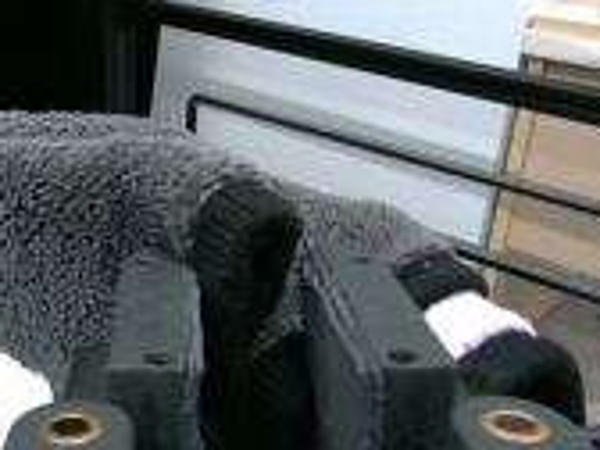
The camera is separated from point [126, 226] by 10cm.
The camera is separated from point [33, 101] by 158cm.
The camera is separated from point [451, 44] by 138cm.
The camera is separated from point [283, 408] by 9cm.
